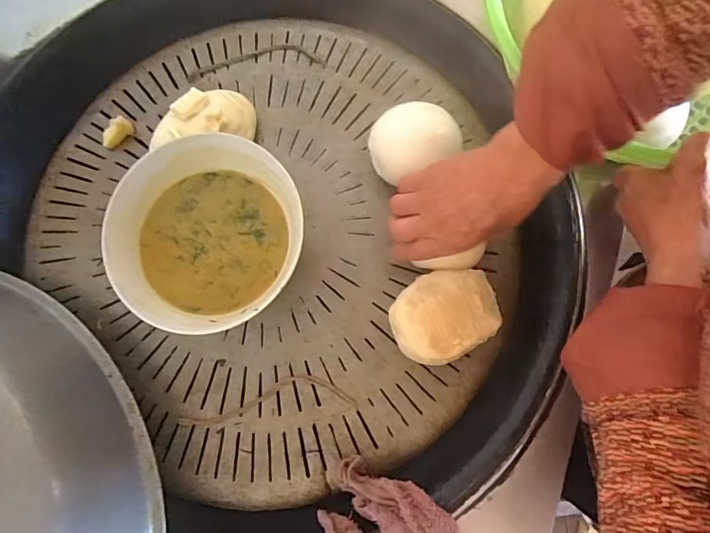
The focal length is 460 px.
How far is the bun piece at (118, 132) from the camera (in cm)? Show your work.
Opposite edges: (102, 144), (132, 121)
Real span ≈ 4.2 cm
Span in the image = √((132 − 102)² + (144 − 121)²) = 38 px
Distance from the camera = focal length × real span ÷ span in the image = 460 × 4.2 ÷ 38 = 50.8 cm
